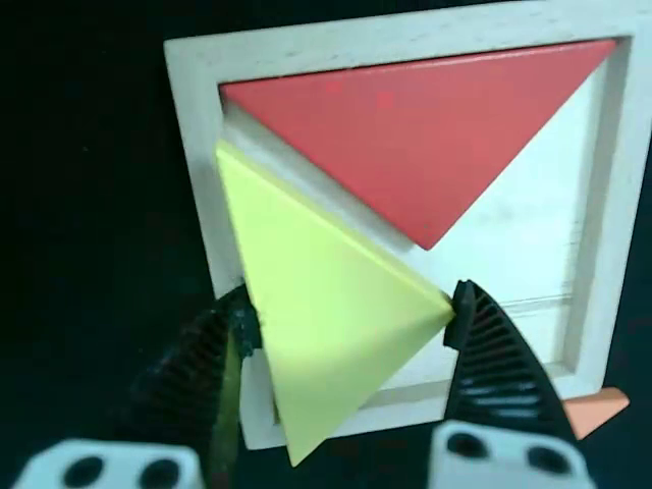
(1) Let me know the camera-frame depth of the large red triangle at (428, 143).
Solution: 5.0 inches.
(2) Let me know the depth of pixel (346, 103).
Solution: 4.7 inches.
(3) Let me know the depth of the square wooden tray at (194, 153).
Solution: 4.6 inches.
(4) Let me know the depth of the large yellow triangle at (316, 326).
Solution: 4.5 inches.
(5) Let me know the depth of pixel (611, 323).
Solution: 6.0 inches.
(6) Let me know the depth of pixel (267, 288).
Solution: 4.4 inches.
